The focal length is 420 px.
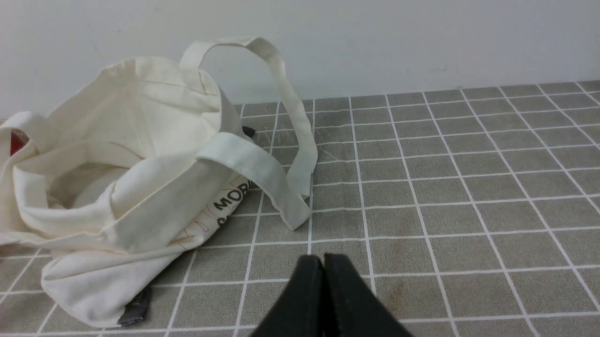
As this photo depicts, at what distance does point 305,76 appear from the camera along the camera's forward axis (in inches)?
22.70

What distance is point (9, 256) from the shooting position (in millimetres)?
389

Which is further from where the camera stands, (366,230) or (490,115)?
(490,115)

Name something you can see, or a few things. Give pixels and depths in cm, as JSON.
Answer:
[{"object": "bag", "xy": [117, 187], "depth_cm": 32.5}]

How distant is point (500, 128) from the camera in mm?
482

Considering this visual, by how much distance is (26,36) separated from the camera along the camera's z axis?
556 mm

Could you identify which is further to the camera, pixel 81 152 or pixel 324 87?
pixel 324 87

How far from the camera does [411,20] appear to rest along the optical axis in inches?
20.64

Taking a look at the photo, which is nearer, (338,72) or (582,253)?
(582,253)

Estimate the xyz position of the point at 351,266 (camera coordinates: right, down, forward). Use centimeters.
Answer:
(1.1, 2.3, 10.6)

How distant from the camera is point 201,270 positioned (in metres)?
0.350

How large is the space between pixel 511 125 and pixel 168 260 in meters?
0.389

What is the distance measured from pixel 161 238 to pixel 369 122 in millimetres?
293

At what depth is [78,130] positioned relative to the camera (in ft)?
1.404

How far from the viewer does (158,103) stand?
1.526ft

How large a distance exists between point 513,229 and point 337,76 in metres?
0.313

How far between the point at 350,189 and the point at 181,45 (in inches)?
12.19

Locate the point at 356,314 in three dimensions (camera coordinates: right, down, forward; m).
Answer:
(0.009, 0.027, 0.083)
